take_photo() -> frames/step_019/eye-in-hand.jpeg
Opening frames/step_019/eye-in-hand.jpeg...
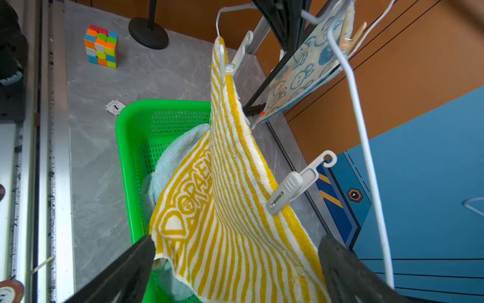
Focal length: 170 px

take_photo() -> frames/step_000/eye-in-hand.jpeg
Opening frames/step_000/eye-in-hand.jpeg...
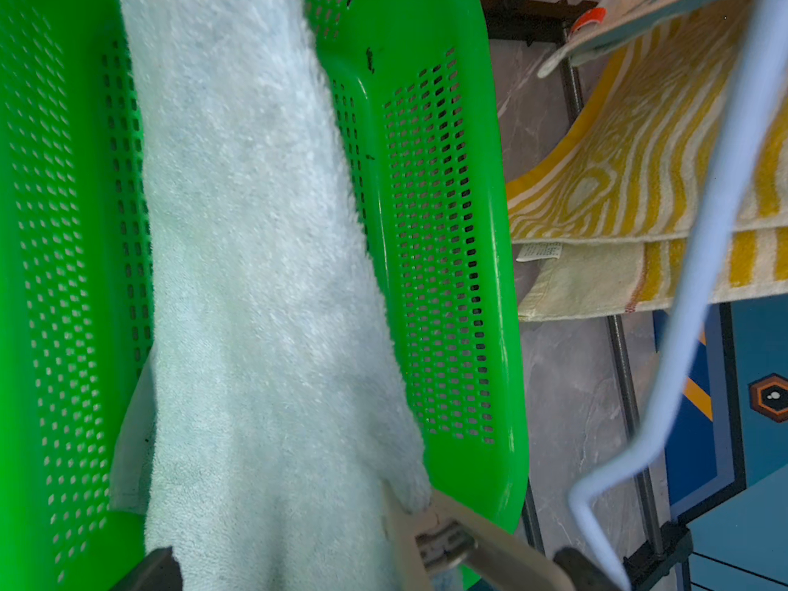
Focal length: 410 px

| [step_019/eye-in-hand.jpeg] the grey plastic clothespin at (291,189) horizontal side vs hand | Right |
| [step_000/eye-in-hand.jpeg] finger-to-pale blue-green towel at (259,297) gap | 8 cm |
